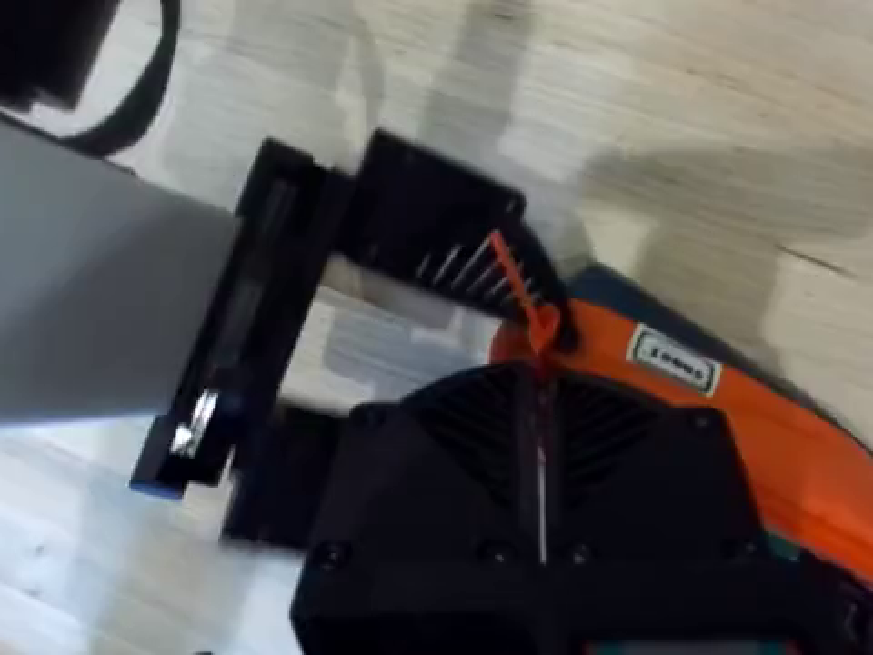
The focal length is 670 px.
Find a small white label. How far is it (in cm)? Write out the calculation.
Pixel: (673, 361)
Edges: (630, 339), (718, 378)
Size in pixels = √((718 − 630)² + (378 − 339)²) = 96 px
True size ≈ 3.3 cm
Depth = focal length × true size / size in pixels = 670 × 3.3 / 96 = 23.0 cm
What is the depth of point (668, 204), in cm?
29.8
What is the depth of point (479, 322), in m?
0.32
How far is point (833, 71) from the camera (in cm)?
28.1
